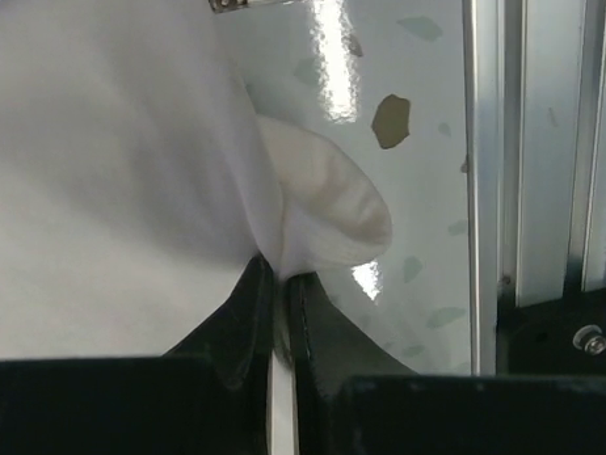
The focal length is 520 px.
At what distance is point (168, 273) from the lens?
17.3 centimetres

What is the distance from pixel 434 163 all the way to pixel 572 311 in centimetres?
9.9

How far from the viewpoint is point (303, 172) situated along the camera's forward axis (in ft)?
0.500

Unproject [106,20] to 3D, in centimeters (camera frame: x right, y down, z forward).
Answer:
(-5.7, -6.0, 14.5)

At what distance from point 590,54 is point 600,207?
6.2 cm

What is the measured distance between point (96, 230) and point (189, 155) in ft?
0.139

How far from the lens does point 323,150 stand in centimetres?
15.6

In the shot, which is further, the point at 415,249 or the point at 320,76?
the point at 415,249

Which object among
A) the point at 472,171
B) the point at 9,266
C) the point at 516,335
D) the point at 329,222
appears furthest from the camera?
the point at 516,335

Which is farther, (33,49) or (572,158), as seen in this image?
(572,158)

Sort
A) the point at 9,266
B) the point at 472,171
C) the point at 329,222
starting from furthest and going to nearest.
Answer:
1. the point at 472,171
2. the point at 9,266
3. the point at 329,222

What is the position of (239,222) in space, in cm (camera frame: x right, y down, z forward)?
(-1.9, -0.2, 15.7)

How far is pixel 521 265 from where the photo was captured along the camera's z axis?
0.214 m

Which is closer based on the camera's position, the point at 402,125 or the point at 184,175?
the point at 184,175

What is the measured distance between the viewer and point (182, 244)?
0.168m

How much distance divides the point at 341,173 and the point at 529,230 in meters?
0.095

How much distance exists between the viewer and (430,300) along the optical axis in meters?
0.217

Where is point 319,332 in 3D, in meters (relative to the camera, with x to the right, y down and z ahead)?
(0.003, 0.018, 0.091)

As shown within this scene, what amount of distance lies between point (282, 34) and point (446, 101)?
0.062 meters

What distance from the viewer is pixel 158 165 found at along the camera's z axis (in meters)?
0.158

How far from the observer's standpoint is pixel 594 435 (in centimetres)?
3.2

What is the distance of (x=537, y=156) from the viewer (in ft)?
0.630

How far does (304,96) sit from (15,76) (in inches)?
3.54
